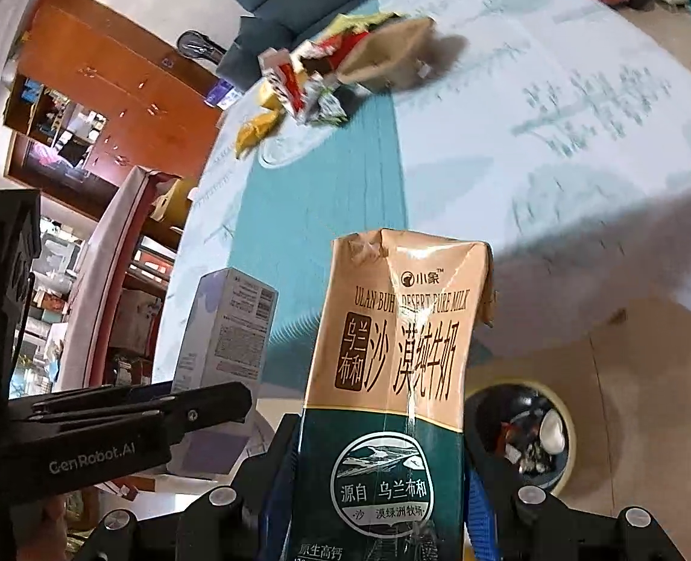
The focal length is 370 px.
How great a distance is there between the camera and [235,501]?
0.069m

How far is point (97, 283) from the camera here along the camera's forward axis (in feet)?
3.476

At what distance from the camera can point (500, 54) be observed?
0.840ft

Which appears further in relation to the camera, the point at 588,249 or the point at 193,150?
the point at 193,150

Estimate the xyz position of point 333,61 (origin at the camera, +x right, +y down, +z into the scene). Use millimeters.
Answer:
(-18, -249, 365)

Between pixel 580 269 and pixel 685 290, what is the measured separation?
0.484 feet

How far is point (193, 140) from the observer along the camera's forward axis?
2582 millimetres

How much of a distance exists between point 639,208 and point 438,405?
157 millimetres

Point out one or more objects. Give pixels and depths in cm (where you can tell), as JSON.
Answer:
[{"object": "floor bin", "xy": [558, 410]}, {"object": "milk carton", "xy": [395, 404], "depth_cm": 9.2}]

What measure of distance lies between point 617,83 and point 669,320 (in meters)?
0.678

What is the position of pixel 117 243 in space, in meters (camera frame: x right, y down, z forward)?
(-0.821, -0.163, 1.152)

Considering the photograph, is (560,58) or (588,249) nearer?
(588,249)

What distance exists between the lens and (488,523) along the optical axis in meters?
0.062

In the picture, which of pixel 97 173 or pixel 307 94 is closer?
pixel 307 94

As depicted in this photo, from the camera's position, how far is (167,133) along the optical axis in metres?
2.486

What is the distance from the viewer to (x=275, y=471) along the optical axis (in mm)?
79

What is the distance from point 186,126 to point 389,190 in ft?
9.031

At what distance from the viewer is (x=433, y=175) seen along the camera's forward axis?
0.791 ft
